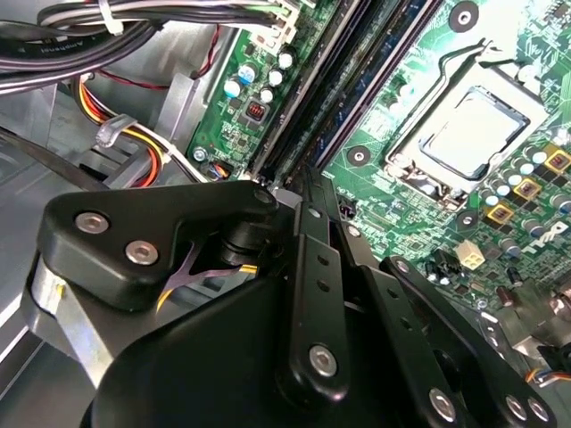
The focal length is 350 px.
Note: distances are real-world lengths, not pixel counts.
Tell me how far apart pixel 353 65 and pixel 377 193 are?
71 mm

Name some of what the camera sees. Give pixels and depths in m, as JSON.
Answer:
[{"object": "motherboard", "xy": [258, 120], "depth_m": 0.174}]

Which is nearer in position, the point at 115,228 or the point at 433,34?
the point at 115,228

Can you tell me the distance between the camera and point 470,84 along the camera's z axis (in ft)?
0.517

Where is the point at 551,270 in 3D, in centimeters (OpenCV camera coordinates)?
(16.6, 3.7, 21.6)

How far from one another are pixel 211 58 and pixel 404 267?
5.16 inches

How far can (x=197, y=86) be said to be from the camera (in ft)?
0.595

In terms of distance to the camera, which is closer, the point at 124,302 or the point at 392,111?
the point at 124,302

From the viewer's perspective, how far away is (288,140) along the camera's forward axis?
17.7 centimetres

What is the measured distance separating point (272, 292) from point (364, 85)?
113mm

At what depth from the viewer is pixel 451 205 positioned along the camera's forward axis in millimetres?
192

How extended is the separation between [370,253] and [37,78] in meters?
0.126

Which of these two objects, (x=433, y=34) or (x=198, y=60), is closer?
(x=433, y=34)

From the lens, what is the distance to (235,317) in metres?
0.074

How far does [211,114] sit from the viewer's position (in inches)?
7.13

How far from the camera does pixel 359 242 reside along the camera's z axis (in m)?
0.129

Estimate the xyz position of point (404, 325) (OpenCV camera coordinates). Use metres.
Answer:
(0.030, 0.029, 0.088)

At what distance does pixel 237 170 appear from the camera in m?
0.198
